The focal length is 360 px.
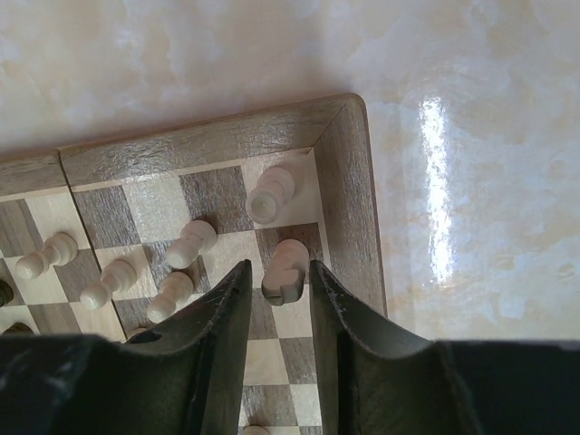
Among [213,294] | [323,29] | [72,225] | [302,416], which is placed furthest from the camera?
[302,416]

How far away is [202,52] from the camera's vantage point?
0.547ft

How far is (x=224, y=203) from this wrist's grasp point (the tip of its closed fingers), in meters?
0.041

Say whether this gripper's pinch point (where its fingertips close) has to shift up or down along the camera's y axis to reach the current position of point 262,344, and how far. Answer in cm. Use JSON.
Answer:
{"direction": "down", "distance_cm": 4.6}

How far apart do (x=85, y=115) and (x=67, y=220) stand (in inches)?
2.22

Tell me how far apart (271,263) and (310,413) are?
10.6 cm

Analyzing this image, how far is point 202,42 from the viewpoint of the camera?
16.5 centimetres

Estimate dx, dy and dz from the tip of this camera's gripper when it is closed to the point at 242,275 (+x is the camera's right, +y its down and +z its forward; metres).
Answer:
(-0.013, -0.001, -0.028)

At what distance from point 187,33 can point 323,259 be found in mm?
124

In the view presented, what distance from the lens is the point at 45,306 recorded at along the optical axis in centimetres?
20.2

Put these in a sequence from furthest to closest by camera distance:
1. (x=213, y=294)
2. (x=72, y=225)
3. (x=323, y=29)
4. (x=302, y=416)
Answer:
(x=302, y=416) → (x=72, y=225) → (x=323, y=29) → (x=213, y=294)

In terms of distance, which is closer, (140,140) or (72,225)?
(140,140)

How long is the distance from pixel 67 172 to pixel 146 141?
0.046 metres

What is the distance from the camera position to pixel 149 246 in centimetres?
17.7

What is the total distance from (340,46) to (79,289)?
0.604ft

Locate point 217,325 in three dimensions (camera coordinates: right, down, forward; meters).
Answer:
(-0.017, 0.024, 0.082)

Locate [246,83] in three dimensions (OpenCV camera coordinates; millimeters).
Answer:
(-21, -65, 169)

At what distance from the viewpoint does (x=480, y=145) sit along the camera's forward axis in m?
0.162

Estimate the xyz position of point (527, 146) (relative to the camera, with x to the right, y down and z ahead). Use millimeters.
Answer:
(108, -33, 159)

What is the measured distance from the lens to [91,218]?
177 mm

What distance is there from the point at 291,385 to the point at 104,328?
0.111 meters

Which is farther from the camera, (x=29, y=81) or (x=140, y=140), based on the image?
(x=29, y=81)

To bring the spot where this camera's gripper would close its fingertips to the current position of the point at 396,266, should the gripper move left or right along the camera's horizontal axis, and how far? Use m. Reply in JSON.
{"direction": "right", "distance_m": 0.060}

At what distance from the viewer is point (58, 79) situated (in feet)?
0.597

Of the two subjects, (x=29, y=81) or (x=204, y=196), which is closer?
(x=204, y=196)

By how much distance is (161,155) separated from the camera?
0.525 ft

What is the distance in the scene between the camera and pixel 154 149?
0.160 m
